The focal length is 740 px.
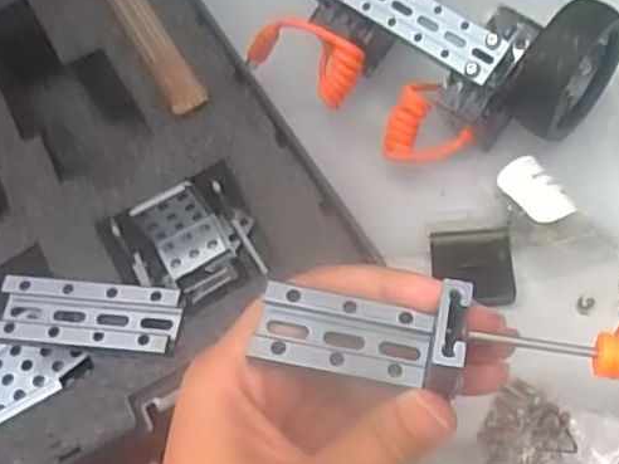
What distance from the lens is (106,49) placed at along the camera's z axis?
0.343 meters

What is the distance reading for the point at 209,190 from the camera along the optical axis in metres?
0.300

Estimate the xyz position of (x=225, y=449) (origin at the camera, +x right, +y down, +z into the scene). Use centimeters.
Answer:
(-2.2, 5.9, 20.2)

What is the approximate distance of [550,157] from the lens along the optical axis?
357 millimetres

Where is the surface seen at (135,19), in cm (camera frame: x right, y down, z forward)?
(-7.4, -9.3, 35.9)

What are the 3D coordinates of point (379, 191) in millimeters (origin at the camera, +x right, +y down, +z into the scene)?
(36, -20, 375)

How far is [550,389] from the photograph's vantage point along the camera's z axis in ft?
0.975

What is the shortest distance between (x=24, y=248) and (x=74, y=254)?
22mm

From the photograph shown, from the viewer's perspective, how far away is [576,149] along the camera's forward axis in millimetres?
357

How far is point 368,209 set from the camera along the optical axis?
368 mm

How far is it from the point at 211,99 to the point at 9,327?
0.115 meters

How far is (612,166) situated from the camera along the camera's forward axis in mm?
350

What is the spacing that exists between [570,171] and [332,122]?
0.130m

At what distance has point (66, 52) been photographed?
1.122 ft

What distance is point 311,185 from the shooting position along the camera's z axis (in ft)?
0.943
